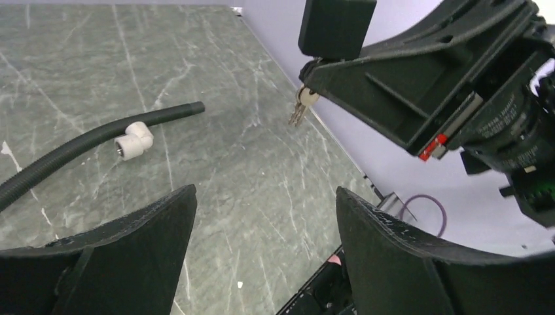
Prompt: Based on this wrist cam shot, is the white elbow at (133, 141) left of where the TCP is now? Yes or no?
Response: yes

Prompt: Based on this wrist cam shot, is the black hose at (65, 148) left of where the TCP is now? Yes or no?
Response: yes

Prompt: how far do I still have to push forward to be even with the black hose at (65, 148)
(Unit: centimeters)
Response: Roughly 18.6 cm ahead of the tips.

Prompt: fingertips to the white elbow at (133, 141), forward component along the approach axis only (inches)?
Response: Something like 8.6 in.

